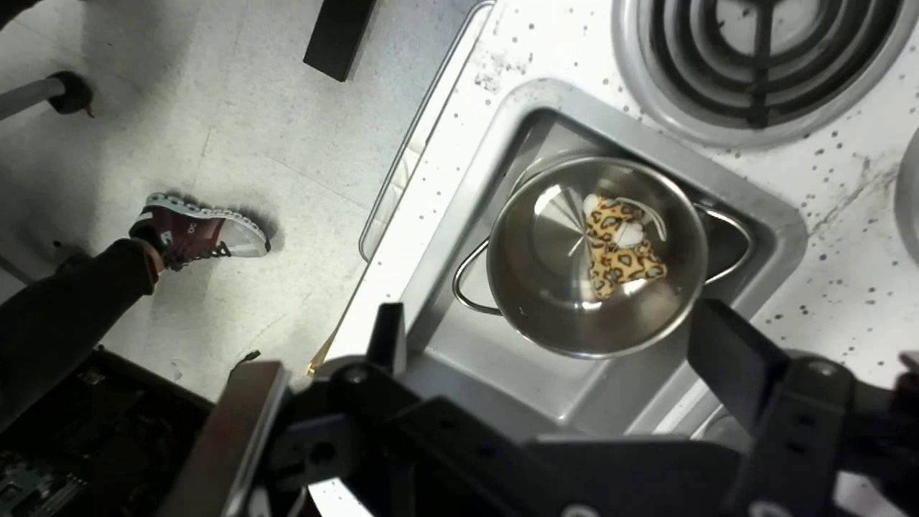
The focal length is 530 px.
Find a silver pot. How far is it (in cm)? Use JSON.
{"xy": [549, 317], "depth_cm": 34.1}
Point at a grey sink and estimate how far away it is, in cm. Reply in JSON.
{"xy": [495, 374], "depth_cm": 40.5}
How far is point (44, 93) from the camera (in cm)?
92.7
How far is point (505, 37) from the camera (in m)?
0.279
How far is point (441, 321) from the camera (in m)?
0.380
